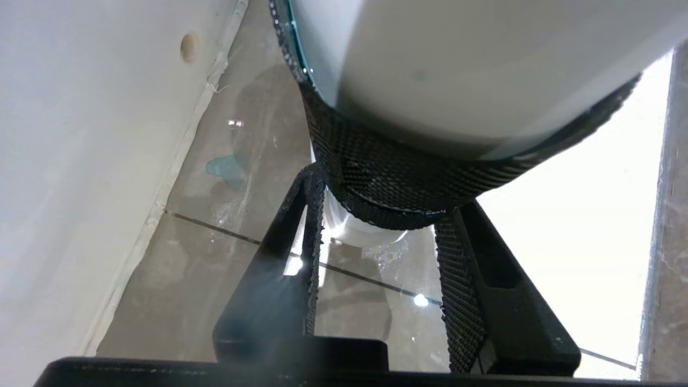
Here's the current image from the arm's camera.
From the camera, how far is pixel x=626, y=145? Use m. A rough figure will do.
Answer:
The camera is 0.25 metres from pixel x=626, y=145.
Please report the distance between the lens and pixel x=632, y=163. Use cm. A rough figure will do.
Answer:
Roughly 25 centimetres from the viewpoint.
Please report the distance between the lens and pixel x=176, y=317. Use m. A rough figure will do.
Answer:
0.23 metres.
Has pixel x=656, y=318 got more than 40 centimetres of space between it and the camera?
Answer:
No.
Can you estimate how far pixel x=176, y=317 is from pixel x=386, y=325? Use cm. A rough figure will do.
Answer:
About 14 centimetres, straight-line.
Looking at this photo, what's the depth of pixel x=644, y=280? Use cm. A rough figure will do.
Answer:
Somewhere near 23 centimetres.
